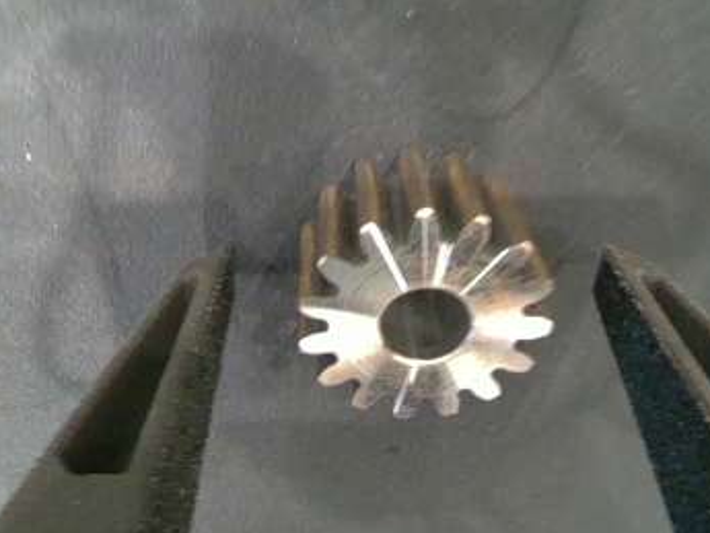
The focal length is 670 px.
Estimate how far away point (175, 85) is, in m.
0.109
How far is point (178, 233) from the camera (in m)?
0.125
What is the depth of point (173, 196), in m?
0.120
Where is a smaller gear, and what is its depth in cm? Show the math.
Position in the image: (418, 326)
Edge pixels: (301, 283), (552, 283)
Apparent size = 552 - 301 = 251 px
Real size ~ 4.0 cm
Depth = focal length * real size / apparent size = 670 * 4.0 / 251 = 10.7 cm
